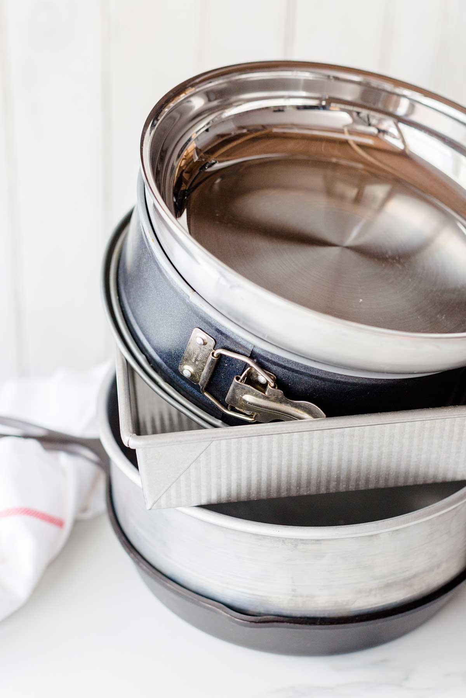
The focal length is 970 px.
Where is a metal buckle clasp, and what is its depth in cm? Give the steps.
Position in the image: (243, 387)
Endpoints: (184, 351), (319, 418)
Apparent size = √((319 - 184)² + (418 - 351)²) = 151 px
Real size ≈ 8.0 cm
Depth = focal length × real size / apparent size = 970 × 8.0 / 151 = 51.4 cm
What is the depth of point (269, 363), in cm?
50.9
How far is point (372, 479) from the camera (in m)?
0.537
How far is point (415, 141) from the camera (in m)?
0.655
